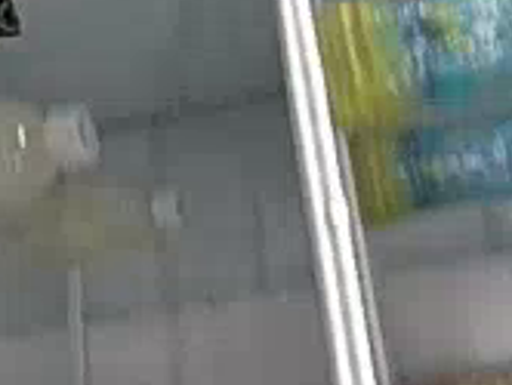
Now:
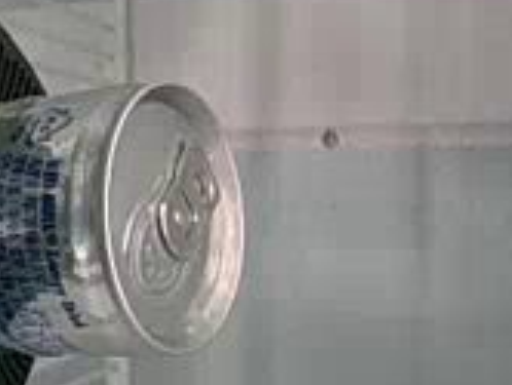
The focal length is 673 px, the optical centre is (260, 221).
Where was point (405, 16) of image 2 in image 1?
[254, 327]
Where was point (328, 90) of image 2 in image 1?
[215, 375]
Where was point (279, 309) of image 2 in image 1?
out of view
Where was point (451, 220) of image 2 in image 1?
out of view
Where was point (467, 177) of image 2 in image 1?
out of view
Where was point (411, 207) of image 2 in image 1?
out of view
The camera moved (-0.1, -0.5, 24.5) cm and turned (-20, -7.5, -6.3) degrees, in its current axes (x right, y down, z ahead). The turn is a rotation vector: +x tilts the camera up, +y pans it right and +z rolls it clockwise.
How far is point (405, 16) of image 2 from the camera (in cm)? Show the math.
Match in image 1: (254, 327)
Lens distortion: small
Without the rotation = (254, 327) rotated by (20, 7.5, 6.3) degrees = (345, 93)
Disparity in y = 93 - 16 = 77 px
Pixels from centre = 93 - 221 = -128 px
Depth = (focal length · move down - pixels from centre · move ahead) / disparity = (673 · (-0.5) - (-128) · 24.5) / 77 = (-336.5 - (-3136)) / 77 = 2799.5 / 77 = 36.4 cm
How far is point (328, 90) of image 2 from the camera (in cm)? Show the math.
Match in image 1: (215, 375)
Lens distortion: small
Without the rotation = (215, 375) rotated by (20, 7.5, 6.3) degrees = (301, 136)
Disparity in y = 136 - 90 = 46 px
Pixels from centre = 136 - 221 = -85 px
Depth = (focal length · move down - pixels from centre · move ahead) / disparity = (673 · (-0.5) - (-85) · 24.5) / 46 = (-336.5 - (-2082.5)) / 46 = 1746 / 46 = 38.0 cm
